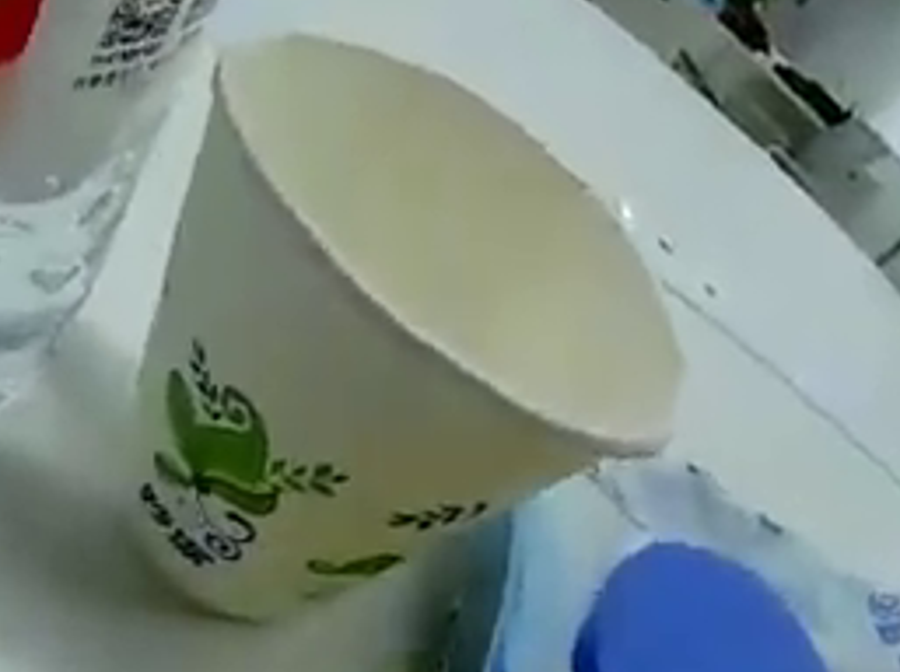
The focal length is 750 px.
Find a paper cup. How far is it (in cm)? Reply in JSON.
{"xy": [407, 327], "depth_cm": 7.0}
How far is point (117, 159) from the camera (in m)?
0.087
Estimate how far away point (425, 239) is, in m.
0.121
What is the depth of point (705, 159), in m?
0.599
